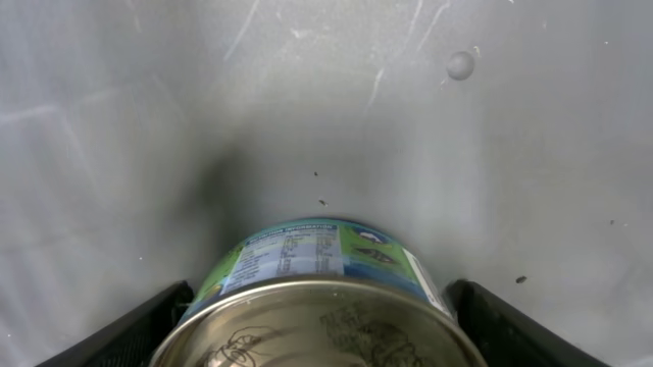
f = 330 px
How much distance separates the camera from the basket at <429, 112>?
0.088 m
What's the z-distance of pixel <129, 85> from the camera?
0.084 m
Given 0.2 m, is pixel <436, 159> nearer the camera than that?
yep
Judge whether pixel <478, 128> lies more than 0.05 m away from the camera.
yep
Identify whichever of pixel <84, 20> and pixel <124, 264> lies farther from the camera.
pixel <124, 264>
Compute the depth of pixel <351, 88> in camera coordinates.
0.085 m
